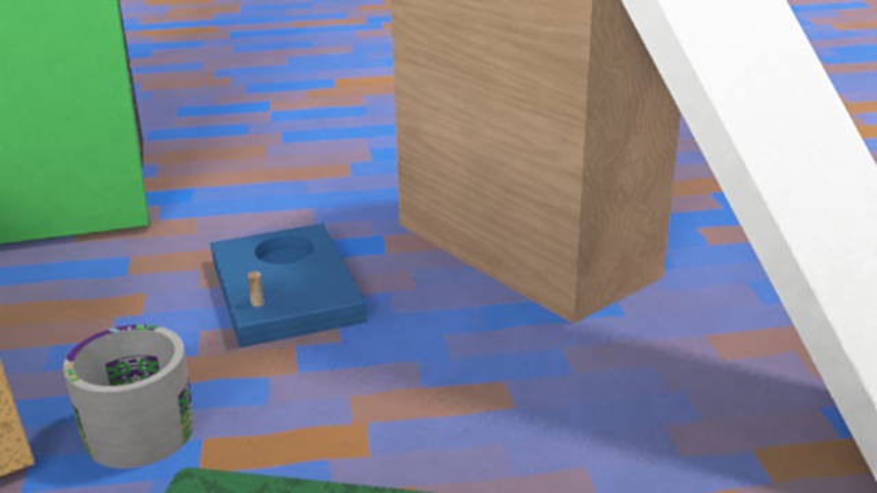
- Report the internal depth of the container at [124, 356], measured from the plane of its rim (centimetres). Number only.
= 2.4
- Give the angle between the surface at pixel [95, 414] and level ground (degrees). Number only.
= 89
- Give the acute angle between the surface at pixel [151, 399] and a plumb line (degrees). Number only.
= 0
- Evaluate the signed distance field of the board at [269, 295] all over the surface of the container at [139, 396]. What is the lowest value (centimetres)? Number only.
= 3.5
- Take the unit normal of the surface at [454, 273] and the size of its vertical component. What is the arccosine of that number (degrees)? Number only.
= 0
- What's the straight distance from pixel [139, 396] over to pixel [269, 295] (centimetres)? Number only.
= 8.9
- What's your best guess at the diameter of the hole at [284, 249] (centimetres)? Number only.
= 2.4
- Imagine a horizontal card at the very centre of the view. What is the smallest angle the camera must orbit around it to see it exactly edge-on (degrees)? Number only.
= 29
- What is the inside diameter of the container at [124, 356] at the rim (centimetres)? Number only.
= 3.0
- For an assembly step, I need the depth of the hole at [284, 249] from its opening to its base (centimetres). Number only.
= 0.7
